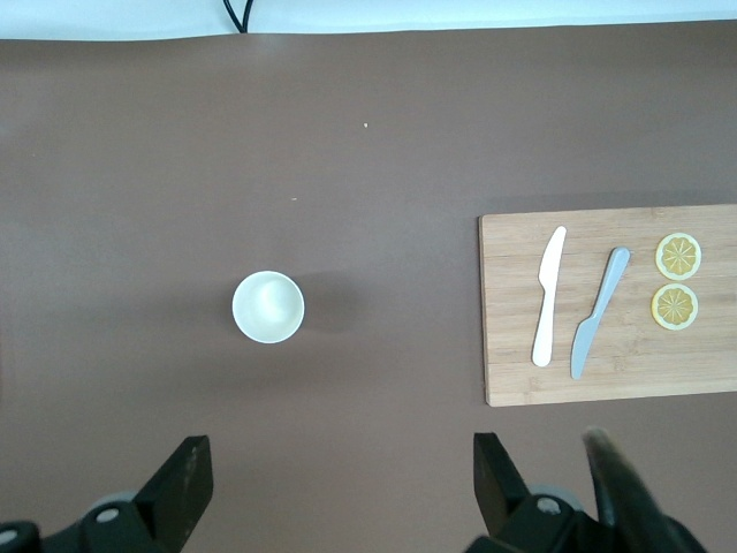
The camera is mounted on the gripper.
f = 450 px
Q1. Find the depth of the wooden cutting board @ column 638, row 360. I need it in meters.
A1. I'd estimate 0.554m.

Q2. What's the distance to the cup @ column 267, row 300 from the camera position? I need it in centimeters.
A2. It's roughly 52.6cm from the lens.

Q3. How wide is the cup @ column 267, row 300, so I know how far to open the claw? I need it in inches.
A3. Maybe 3.0in.

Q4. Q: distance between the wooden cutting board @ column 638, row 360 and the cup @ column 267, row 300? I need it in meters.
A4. Around 0.464m, point to point.

